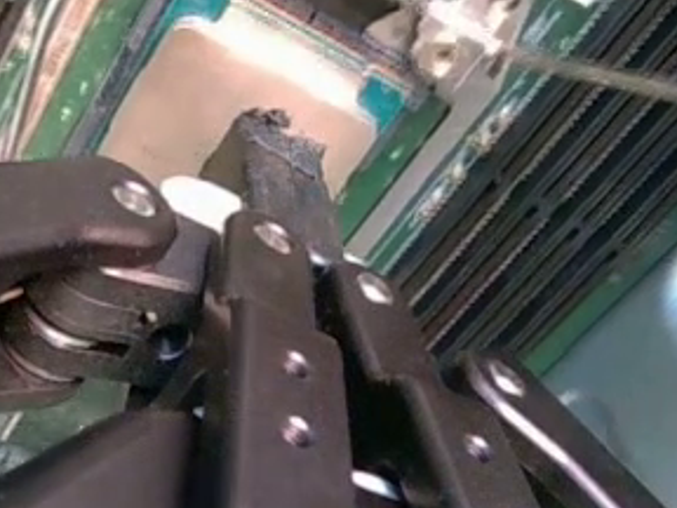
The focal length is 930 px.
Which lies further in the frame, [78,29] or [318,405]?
[78,29]

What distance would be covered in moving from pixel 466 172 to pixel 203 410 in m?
0.107

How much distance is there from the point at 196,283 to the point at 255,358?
2.5 centimetres

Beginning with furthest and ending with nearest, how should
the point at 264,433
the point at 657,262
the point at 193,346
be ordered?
the point at 657,262
the point at 193,346
the point at 264,433

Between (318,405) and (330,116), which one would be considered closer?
(318,405)

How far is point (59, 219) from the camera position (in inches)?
3.83

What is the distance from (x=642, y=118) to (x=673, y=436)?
2.30 inches

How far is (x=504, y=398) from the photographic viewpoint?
0.394 ft

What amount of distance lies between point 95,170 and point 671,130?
0.114m

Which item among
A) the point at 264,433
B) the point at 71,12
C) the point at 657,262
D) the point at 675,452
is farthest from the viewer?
the point at 657,262

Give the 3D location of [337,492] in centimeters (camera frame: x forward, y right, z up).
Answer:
(7.9, 0.0, -2.0)

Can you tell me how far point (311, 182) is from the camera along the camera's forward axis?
0.498 feet

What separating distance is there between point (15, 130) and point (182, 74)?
0.118 ft

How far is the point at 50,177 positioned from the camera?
103 millimetres

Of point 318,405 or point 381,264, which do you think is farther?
point 381,264

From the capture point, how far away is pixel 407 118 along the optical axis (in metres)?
0.176

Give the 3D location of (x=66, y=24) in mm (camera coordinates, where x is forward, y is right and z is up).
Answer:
(158, -48, 40)

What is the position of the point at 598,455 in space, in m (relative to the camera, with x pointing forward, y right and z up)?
(0.120, 0.031, -0.024)

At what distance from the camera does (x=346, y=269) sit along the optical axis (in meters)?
0.131

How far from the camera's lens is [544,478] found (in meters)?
0.115

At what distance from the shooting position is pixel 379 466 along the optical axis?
0.337ft

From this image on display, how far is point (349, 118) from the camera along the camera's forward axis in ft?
0.545
